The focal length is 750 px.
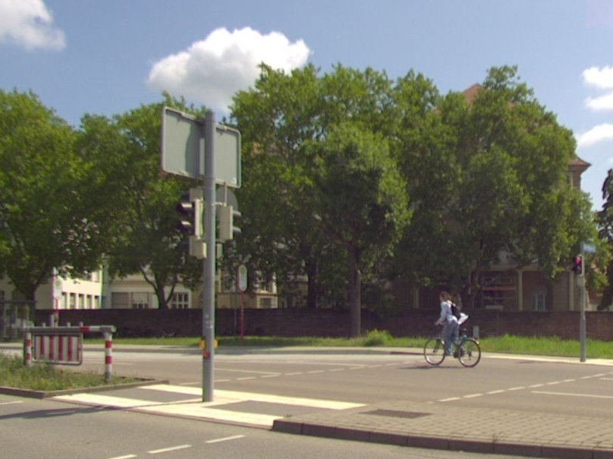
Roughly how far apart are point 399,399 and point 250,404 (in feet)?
8.07

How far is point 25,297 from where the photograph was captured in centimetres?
6112

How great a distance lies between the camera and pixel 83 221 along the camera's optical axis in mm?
56703

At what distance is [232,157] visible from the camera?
43.6 ft

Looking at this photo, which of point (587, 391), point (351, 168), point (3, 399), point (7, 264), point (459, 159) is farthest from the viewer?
point (7, 264)

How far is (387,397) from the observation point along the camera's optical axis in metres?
12.7

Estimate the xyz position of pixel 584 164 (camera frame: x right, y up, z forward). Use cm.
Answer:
(2489, 571, 6527)

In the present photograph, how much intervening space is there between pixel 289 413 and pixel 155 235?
42.3 metres

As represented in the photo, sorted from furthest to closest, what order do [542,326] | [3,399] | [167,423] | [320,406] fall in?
[542,326] → [3,399] → [320,406] → [167,423]

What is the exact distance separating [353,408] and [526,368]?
9.40m

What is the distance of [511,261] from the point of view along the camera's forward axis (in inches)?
2171

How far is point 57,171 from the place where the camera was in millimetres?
60035

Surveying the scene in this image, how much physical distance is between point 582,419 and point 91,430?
6.23 m

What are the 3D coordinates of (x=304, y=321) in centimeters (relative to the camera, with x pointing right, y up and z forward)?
(-3, -645, 5373)

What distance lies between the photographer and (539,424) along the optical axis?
8210mm

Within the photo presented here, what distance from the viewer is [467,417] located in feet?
29.7

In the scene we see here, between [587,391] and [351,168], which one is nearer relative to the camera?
[587,391]

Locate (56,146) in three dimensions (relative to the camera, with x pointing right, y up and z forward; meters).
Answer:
(-17.87, 5.69, 58.77)

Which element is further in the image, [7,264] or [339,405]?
[7,264]

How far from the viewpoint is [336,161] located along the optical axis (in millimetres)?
36592

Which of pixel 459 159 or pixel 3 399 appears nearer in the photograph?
pixel 3 399

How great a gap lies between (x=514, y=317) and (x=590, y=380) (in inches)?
1497

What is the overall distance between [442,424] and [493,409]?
94.2 inches
